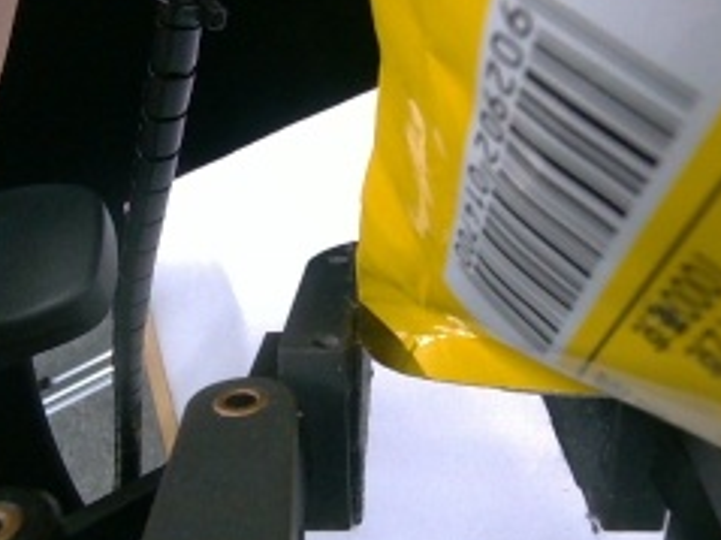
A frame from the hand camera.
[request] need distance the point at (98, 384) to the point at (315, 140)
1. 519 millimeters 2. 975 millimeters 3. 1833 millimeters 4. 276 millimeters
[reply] 2
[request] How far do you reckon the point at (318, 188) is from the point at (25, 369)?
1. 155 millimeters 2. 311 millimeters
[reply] 1
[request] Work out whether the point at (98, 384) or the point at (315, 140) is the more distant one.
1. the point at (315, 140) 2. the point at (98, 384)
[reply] 2
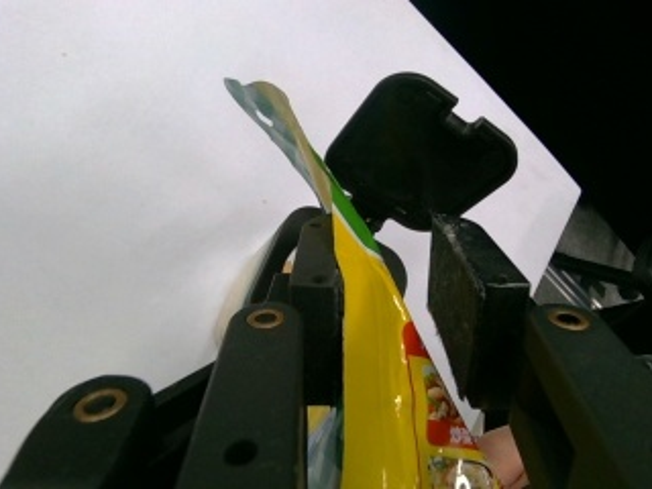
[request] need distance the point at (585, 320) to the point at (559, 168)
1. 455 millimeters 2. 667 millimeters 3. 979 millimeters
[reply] 1
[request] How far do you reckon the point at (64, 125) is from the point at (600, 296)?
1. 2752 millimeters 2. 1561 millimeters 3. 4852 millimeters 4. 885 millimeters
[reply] 2
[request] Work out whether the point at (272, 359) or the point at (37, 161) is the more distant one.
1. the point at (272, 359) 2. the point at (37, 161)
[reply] 2
